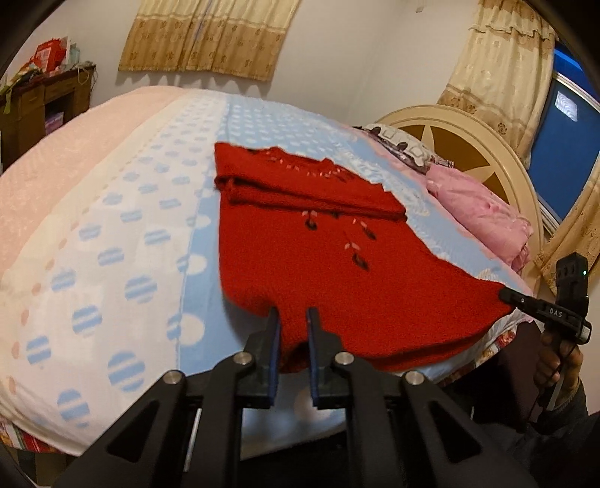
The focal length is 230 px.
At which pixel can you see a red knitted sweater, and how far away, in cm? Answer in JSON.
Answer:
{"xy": [319, 263], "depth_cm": 25.3}

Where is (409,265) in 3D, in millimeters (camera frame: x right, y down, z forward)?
(171, 14, 307)

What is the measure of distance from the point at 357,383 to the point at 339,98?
2672mm

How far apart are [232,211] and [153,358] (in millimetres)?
205

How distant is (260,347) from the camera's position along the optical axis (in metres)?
0.09

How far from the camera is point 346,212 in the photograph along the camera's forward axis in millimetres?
379

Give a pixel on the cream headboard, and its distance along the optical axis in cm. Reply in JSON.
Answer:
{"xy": [469, 150], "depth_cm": 98.9}

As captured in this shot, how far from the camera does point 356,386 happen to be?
0.06 metres

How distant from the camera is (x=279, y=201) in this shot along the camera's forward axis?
13.00 inches

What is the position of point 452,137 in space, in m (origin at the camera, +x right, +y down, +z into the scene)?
(1.052, -0.784, 1.091)

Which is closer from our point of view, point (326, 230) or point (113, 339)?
point (113, 339)

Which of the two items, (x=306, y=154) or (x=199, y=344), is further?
(x=306, y=154)

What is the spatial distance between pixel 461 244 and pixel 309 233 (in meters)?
0.48

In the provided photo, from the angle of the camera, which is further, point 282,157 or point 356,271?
point 282,157

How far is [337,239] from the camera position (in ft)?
1.00

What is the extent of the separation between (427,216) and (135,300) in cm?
70.2

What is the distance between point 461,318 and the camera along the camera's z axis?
0.712 feet

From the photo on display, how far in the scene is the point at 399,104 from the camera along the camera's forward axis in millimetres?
1525

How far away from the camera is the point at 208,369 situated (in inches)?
5.43
